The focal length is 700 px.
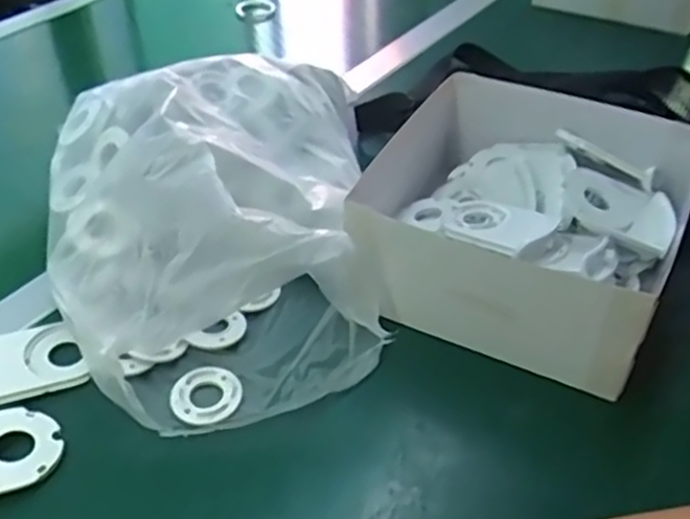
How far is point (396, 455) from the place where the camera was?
0.425 m

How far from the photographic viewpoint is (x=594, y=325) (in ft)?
1.365

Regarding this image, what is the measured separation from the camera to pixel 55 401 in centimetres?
44.8

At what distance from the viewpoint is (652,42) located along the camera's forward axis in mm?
920

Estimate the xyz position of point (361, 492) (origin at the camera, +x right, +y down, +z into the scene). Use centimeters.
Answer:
(0.9, 13.3, 40.4)

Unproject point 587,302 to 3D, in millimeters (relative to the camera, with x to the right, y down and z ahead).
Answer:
(139, 25, 405)

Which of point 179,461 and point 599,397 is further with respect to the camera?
point 599,397

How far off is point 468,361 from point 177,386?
19.6 cm

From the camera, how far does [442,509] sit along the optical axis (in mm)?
396

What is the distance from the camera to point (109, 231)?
0.480 m

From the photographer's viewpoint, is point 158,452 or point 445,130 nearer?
point 158,452

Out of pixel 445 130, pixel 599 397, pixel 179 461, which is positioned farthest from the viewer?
pixel 445 130

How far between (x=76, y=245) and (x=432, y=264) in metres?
0.244

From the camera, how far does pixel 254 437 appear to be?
1.397 ft

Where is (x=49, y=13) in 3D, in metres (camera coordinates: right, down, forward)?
(-0.788, -0.657, 1.881)

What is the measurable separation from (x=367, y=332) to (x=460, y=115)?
0.239 metres

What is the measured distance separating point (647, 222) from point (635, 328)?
0.367ft

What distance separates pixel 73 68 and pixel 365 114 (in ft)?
7.076

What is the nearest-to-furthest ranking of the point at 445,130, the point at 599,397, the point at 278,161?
1. the point at 599,397
2. the point at 278,161
3. the point at 445,130

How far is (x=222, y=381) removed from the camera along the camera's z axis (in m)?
0.460

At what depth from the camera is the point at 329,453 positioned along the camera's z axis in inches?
16.71

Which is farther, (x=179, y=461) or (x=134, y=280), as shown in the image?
(x=134, y=280)

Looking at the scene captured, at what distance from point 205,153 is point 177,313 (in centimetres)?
10.3
